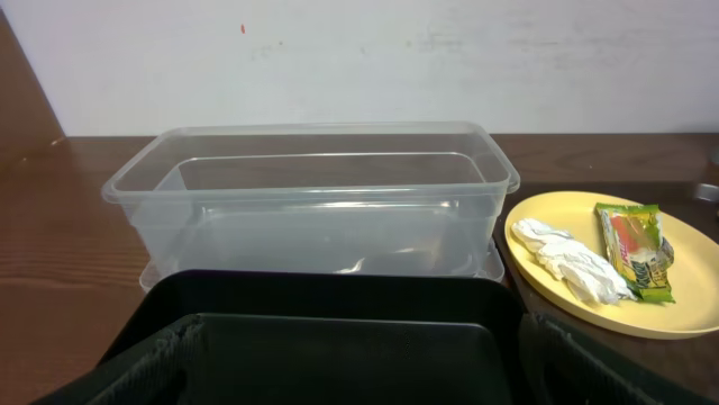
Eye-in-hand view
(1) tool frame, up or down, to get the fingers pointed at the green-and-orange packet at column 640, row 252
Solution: down
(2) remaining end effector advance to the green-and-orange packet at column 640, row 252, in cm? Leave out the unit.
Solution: 21.2
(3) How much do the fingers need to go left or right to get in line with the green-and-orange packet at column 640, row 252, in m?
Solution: 0.260 to the right
